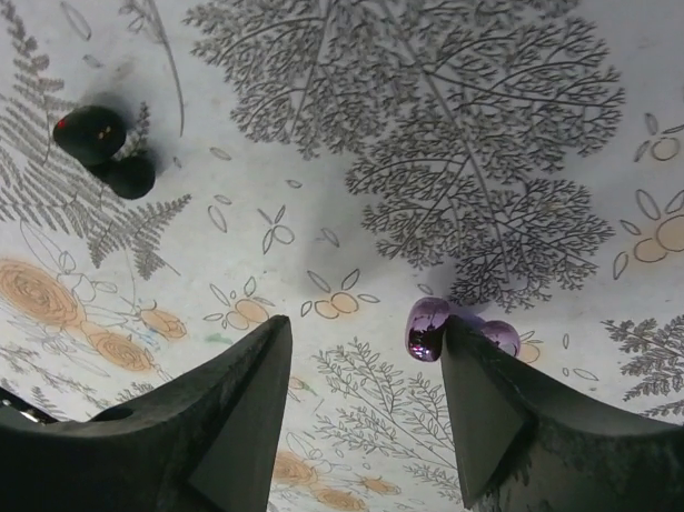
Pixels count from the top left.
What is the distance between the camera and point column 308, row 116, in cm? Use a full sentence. The camera is separated from point column 308, row 116 by 11.8 centimetres.
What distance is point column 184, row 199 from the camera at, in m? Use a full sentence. The z-distance from the camera to point column 184, row 199 is 0.147 metres.
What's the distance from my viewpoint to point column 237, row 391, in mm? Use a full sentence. In this image, the depth of point column 237, row 391 is roughly 91 millimetres.
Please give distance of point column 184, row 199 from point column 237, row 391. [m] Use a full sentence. A string stretched from point column 184, row 199 to point column 237, row 391 would measure 0.075 metres.
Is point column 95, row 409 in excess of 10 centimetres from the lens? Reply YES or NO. YES
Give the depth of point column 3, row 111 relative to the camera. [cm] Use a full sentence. Point column 3, row 111 lies at roughly 14.2 centimetres from the camera.
